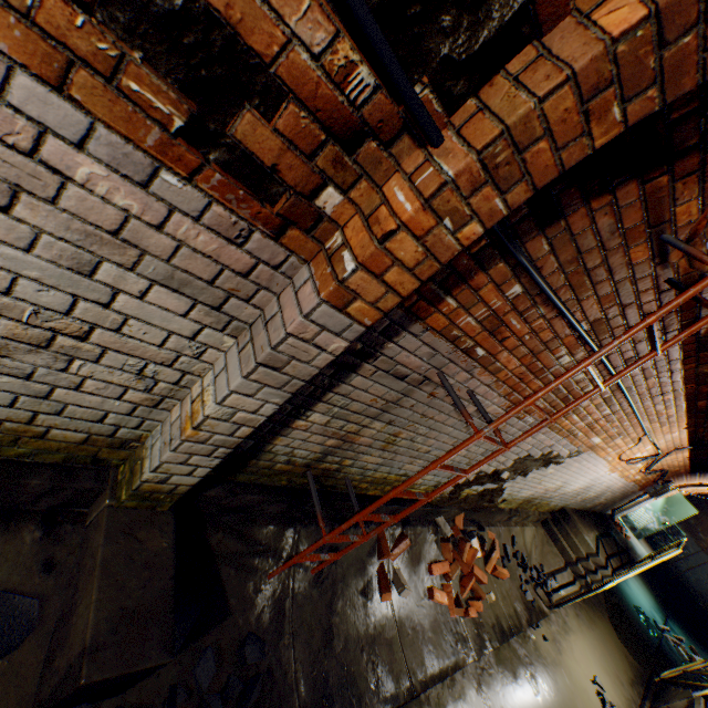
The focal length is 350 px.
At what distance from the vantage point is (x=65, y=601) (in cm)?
169

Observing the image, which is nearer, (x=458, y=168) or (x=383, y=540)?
(x=458, y=168)

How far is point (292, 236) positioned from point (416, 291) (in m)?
0.64

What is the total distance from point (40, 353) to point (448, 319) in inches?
68.3

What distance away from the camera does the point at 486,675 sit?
3994 mm

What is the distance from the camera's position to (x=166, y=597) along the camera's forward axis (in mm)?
1690

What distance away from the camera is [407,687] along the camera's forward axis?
301 cm

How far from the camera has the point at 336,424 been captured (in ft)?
7.52

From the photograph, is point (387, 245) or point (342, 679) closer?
point (387, 245)

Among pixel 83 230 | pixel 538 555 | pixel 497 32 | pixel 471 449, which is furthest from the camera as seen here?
pixel 538 555

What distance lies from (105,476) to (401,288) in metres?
1.80

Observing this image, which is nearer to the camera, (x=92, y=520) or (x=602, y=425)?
(x=92, y=520)

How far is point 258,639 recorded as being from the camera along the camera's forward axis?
91.3 inches

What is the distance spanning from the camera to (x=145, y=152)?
952mm

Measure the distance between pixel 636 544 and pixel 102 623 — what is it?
1569 cm

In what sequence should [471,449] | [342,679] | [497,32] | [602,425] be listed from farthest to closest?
[602,425], [471,449], [342,679], [497,32]

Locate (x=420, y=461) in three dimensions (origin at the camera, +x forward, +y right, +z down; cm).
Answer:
(322, 61, 98)

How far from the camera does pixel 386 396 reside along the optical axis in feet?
7.32

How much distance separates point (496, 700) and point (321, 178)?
5366mm

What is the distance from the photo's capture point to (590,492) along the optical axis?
7547 mm

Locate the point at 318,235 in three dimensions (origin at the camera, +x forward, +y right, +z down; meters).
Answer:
(1.28, -0.13, -0.43)

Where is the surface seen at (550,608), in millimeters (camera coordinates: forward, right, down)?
(6008, 3332, 4328)

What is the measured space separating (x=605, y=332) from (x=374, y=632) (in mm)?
3067
